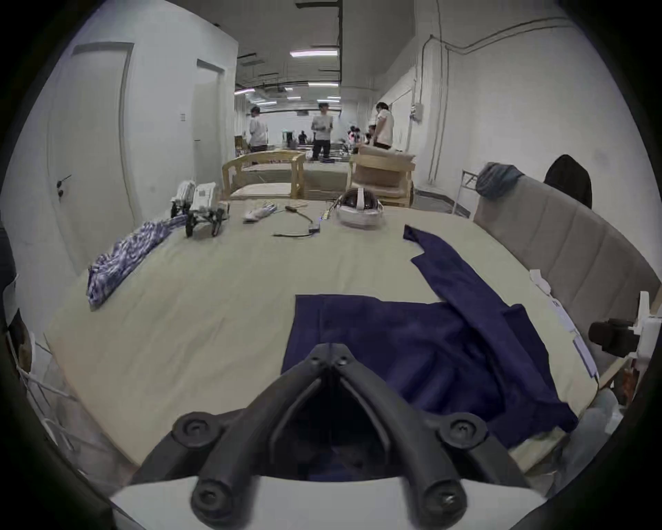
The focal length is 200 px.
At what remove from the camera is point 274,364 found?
0.926 feet

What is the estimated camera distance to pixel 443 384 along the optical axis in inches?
9.49

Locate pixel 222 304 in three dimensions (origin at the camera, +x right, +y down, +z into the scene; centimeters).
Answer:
(-23.3, 8.2, 37.7)

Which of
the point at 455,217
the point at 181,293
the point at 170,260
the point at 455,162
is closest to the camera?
the point at 181,293

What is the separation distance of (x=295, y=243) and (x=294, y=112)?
23.849 feet

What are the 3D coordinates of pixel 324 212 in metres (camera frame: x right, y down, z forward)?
(-0.030, -0.237, 0.856)

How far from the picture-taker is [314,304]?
1.203ft

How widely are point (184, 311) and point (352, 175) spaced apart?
5.087 ft

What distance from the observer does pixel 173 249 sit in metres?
0.55

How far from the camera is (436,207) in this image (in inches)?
114.35

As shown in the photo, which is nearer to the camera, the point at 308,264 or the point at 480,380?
the point at 480,380

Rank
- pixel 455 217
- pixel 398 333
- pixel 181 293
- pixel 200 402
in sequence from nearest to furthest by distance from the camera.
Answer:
pixel 200 402
pixel 398 333
pixel 181 293
pixel 455 217

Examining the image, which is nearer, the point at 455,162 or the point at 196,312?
the point at 196,312

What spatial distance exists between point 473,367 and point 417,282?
0.26 metres

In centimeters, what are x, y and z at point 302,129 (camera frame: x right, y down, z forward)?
(-103.1, -482.4, 581.5)

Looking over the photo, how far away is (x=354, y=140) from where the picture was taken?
6.06 metres

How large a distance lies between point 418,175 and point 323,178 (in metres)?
2.48

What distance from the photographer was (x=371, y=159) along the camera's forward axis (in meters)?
1.27

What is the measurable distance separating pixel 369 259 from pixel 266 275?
284mm

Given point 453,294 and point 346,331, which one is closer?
point 346,331

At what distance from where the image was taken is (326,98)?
5.31 meters

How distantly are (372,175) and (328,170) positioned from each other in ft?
1.83

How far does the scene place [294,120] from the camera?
18.452 ft
